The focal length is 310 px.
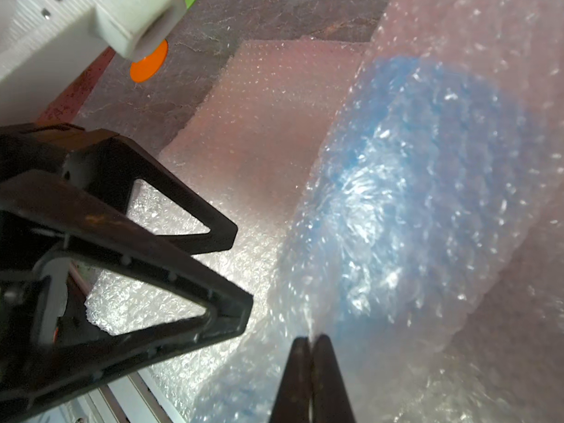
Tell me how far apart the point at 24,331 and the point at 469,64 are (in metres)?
0.15

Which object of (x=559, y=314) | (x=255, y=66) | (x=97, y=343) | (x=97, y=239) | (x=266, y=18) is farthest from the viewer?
(x=266, y=18)

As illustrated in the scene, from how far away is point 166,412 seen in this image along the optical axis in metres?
0.28

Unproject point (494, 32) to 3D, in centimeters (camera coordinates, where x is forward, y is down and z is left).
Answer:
(8.8, -5.2, -6.7)

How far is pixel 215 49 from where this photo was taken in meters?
0.40

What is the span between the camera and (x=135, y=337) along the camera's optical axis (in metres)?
0.11

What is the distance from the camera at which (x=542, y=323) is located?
0.15 meters

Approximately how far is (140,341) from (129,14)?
10.1cm

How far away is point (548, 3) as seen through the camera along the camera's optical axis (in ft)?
0.28

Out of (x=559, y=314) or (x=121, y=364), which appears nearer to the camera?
(x=121, y=364)

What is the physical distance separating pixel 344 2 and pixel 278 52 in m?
0.09

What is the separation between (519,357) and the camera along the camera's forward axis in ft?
0.51

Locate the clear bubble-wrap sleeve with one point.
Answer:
(514, 54)

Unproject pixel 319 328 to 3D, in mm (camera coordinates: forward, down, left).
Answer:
(115, 39, -14)

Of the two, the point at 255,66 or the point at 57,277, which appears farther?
the point at 255,66

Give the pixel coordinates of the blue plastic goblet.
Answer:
[419,179]

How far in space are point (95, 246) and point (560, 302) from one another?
0.20 metres

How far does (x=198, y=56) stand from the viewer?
1.357ft

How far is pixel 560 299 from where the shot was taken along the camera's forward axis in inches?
6.00
